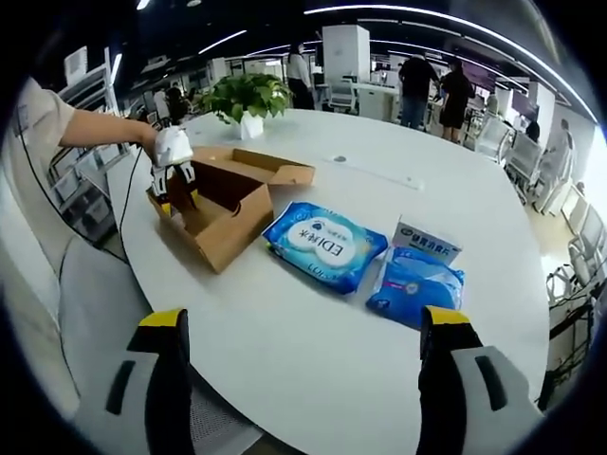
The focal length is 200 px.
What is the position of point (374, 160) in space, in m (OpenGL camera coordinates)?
(0.215, 0.194, -0.564)

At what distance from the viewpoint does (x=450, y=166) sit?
21.66 inches

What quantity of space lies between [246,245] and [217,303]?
0.378 feet

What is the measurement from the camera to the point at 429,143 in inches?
27.47

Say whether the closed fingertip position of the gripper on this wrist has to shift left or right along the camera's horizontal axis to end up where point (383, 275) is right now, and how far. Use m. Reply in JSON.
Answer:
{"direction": "right", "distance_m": 0.093}

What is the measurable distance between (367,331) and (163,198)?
0.452 meters

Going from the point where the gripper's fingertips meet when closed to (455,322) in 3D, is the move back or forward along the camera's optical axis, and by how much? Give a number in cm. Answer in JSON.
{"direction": "back", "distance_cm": 5.6}

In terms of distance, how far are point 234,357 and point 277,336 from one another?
0.221ft

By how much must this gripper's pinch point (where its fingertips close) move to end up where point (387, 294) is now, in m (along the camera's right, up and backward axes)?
(0.096, -0.035, -0.102)

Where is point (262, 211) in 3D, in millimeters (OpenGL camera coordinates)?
(-73, 22, -347)

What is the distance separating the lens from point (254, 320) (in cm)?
25.0

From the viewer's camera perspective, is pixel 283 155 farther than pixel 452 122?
No

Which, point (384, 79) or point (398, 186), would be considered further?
point (384, 79)

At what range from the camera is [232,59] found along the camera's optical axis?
4.449 m

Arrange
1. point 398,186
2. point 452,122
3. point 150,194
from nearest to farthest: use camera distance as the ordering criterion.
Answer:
point 150,194 → point 398,186 → point 452,122

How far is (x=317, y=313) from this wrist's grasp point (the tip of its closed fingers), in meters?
0.145

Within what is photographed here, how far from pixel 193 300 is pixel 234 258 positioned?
0.105 metres

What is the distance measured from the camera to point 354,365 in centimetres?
19.6

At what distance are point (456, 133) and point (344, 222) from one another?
2640mm

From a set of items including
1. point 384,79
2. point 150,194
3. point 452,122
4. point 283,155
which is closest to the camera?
point 150,194

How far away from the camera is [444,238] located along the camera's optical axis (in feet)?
0.829

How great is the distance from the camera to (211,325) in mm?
242

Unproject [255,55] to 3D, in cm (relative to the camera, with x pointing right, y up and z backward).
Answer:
(-147.9, 517.4, -436.0)

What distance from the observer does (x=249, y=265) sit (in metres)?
0.319

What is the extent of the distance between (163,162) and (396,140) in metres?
0.790

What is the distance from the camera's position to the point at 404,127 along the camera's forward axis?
854mm

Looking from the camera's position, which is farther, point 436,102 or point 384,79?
point 384,79
